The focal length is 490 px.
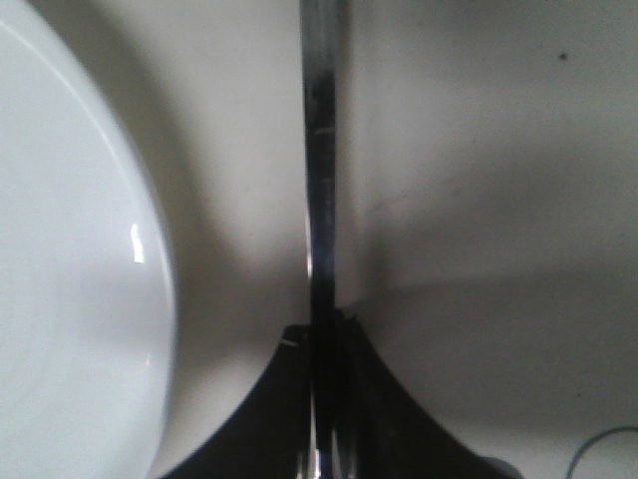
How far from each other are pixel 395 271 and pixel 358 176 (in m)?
0.025

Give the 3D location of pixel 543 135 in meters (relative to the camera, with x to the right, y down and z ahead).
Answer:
(0.051, -0.021, 0.110)

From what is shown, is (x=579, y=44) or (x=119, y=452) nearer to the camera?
(x=579, y=44)

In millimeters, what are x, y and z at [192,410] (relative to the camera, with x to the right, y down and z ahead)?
(-34, 50, 135)

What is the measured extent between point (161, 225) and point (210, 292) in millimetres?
21

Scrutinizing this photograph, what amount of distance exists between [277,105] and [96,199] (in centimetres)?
5.0

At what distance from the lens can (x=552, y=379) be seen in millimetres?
120

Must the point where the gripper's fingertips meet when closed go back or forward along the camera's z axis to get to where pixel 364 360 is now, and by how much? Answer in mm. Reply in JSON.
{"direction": "back", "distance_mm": 23}

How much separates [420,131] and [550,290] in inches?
1.90

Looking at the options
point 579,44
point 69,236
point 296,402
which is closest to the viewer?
point 296,402

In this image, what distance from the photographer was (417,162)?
0.376 feet

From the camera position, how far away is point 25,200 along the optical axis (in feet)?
0.414

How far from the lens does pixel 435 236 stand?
11.8 cm

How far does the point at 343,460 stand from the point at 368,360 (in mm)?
21

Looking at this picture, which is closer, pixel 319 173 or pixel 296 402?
pixel 296 402

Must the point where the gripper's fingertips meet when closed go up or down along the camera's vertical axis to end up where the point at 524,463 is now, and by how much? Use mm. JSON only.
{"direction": "down", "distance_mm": 28}

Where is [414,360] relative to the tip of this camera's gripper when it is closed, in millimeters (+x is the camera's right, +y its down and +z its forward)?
(22, 2, 8)

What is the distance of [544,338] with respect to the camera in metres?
0.118

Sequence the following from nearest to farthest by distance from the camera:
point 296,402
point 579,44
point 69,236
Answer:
point 296,402, point 579,44, point 69,236

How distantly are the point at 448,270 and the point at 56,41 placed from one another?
0.355 ft

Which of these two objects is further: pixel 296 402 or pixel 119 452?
pixel 119 452

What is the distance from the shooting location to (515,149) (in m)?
0.111

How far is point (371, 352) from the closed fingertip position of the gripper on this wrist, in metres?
0.022

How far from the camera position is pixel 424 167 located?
0.115 m

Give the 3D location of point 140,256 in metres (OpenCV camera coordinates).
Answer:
(-0.044, 0.007, 0.123)

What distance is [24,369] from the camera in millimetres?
136

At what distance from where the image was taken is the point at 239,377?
131 millimetres
